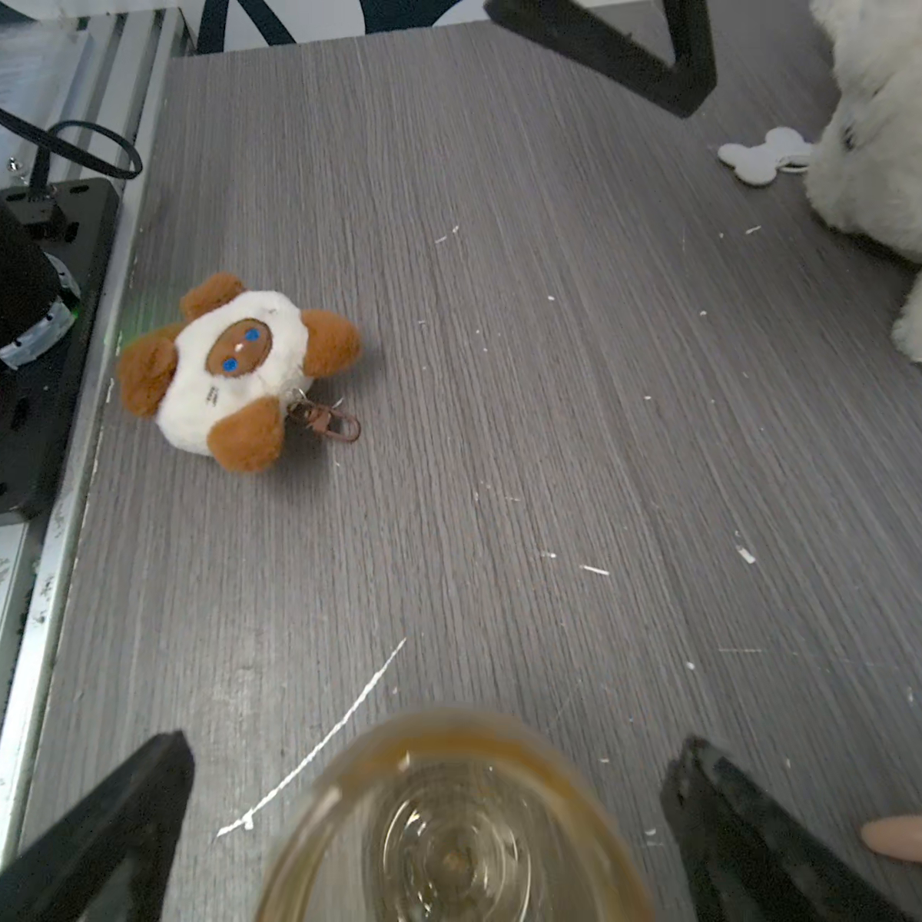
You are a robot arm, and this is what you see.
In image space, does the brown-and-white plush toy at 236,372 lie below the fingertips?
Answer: no
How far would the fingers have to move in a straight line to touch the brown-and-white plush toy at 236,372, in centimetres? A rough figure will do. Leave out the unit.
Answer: 15
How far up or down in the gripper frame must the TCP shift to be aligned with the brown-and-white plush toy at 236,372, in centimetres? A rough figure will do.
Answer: up: 3
